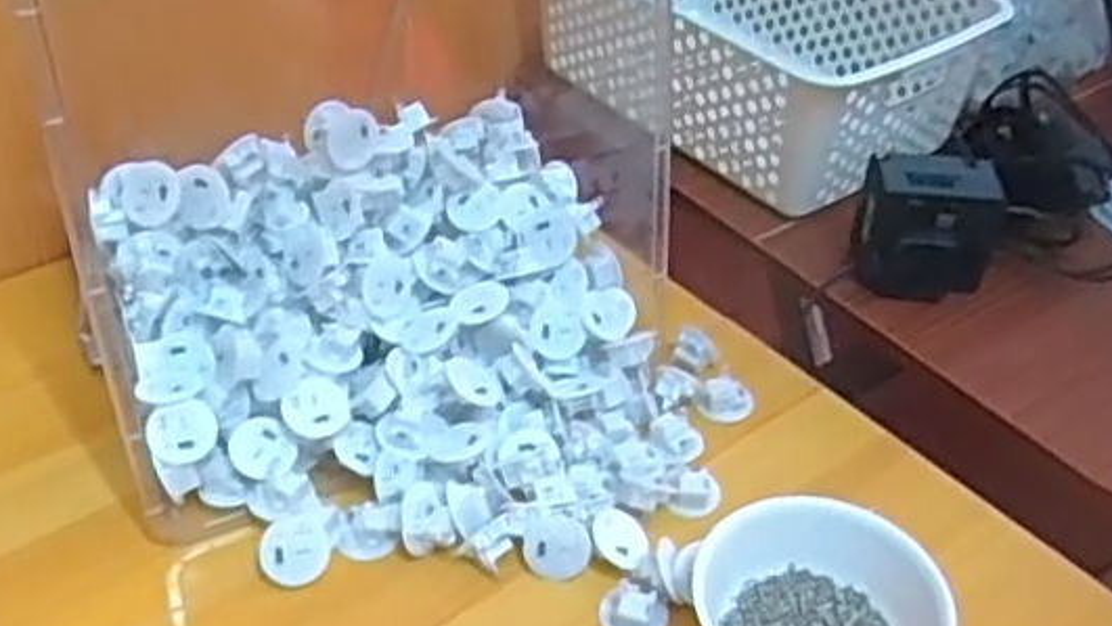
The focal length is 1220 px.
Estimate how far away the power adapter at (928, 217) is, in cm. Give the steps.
Opposite edges: (852, 227), (1005, 226)
Actual size ≈ 9.4 cm
Apparent size = √((1005 - 852)² + (227 - 226)²) = 153 px
Depth = focal length · actual size / apparent size = 1220 · 9.4 / 153 = 75.0 cm
